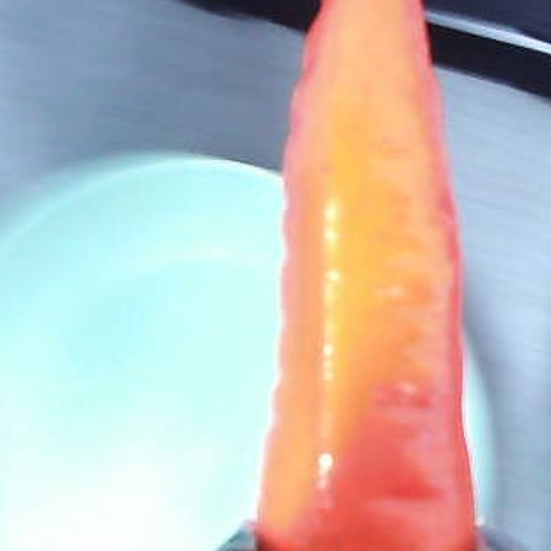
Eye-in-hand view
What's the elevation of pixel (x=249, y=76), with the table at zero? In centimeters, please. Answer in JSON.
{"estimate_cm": 0.0}
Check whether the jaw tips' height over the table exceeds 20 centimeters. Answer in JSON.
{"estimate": false}
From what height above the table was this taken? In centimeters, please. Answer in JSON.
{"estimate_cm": 25.1}
